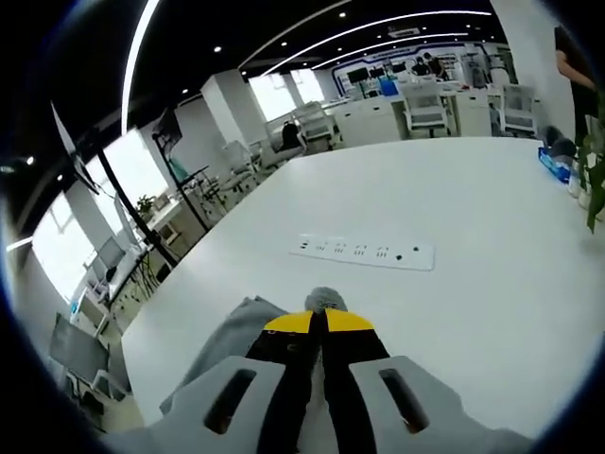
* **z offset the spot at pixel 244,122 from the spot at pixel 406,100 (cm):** 190
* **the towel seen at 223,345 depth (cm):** 28
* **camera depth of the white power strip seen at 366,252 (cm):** 35
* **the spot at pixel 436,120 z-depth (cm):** 177
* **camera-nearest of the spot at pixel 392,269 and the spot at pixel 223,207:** spot at pixel 392,269
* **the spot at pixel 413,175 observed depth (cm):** 49
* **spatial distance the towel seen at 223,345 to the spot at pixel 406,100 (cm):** 262
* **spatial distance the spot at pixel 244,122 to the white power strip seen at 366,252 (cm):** 436
